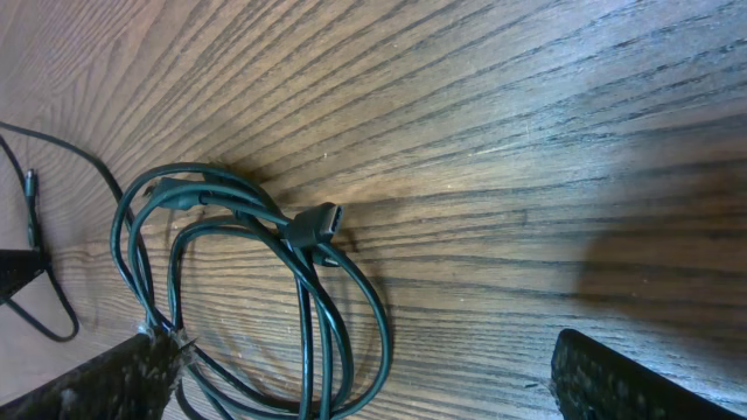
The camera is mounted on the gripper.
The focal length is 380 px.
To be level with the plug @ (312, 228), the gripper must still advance 46 millimetres.
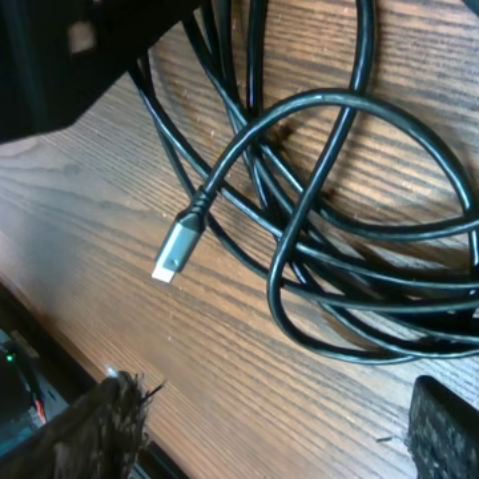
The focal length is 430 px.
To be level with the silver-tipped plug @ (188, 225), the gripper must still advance 75 millimetres.
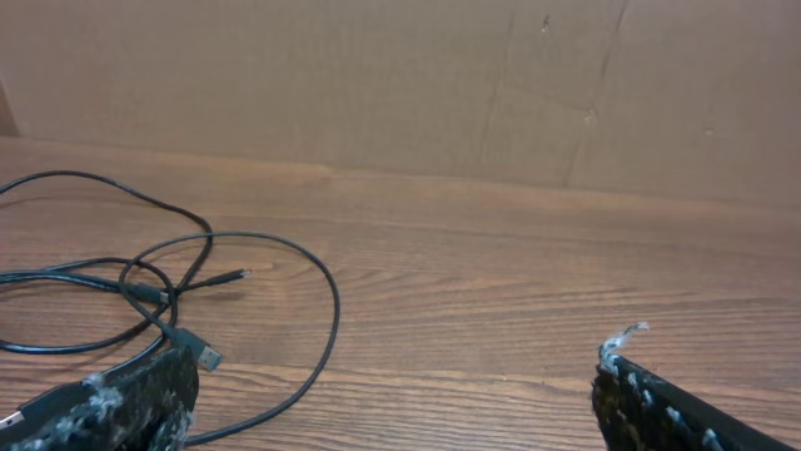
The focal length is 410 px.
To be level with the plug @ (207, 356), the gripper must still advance 143 millimetres.
